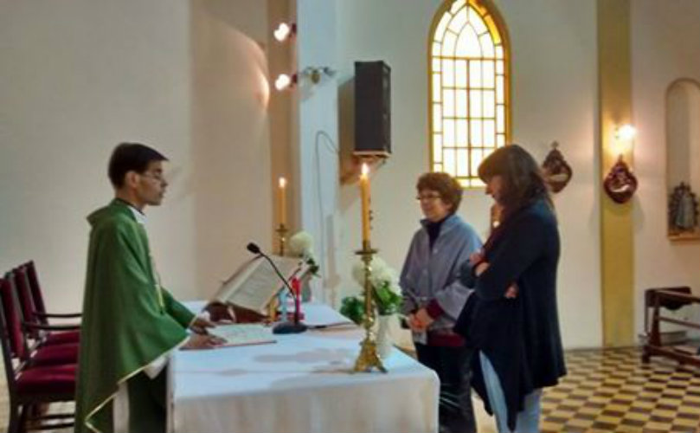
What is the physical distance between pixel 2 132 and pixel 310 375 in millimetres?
3663

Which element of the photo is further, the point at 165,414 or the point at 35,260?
the point at 35,260

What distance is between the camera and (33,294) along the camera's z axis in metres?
4.00

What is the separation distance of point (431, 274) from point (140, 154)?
1.38 meters

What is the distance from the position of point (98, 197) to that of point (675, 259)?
5.19 meters

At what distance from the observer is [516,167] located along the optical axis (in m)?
2.36

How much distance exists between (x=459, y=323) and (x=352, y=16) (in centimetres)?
362

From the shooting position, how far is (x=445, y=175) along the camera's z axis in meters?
3.01

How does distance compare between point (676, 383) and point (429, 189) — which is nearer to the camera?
point (429, 189)

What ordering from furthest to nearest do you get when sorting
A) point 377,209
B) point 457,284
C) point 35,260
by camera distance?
1. point 377,209
2. point 35,260
3. point 457,284

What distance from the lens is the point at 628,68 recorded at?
6164 millimetres

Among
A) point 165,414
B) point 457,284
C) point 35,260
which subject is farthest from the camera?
point 35,260

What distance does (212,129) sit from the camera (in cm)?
510

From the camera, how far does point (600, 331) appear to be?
6129 mm

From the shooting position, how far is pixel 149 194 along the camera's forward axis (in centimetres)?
227

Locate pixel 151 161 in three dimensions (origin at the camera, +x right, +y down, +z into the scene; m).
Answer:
(-0.67, -0.19, 2.25)

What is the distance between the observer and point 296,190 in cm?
514

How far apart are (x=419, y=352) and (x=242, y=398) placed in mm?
1321

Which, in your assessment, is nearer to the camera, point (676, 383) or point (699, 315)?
point (676, 383)

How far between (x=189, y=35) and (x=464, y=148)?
8.28 ft

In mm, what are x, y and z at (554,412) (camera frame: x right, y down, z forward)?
(1298, 1246, 4234)

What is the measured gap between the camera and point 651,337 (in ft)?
18.3

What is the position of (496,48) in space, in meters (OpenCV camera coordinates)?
(1.31, -1.50, 5.97)
